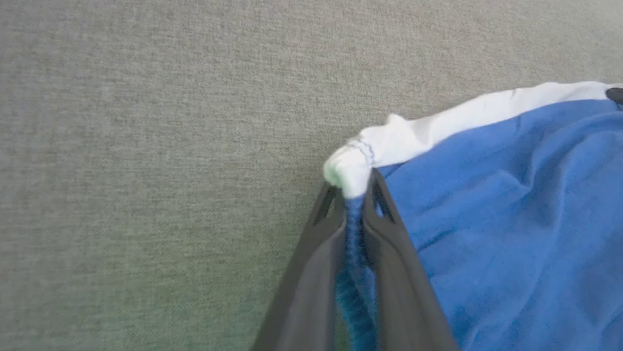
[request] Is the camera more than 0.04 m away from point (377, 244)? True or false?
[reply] true
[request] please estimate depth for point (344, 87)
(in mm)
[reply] I'd say 144 mm.
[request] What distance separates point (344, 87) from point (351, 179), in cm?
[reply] Best guess: 7 cm.
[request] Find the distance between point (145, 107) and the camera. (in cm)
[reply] That's 12 cm.
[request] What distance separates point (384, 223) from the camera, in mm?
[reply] 79 mm.
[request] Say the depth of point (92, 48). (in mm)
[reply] The depth is 120 mm.
